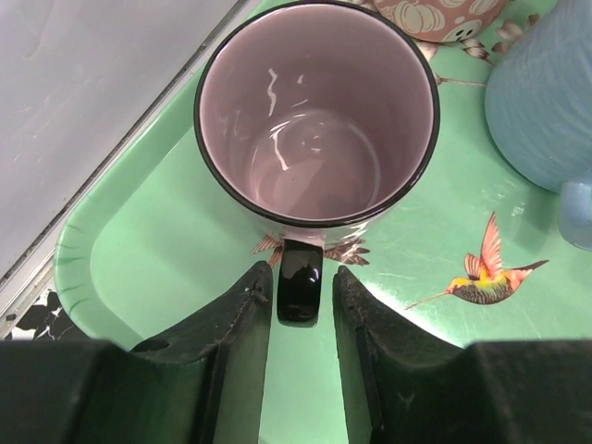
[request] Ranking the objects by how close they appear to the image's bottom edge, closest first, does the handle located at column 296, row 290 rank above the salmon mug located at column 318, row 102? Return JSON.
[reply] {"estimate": "yes"}
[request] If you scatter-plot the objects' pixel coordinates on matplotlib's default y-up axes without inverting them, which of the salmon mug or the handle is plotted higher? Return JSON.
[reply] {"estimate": "the handle"}
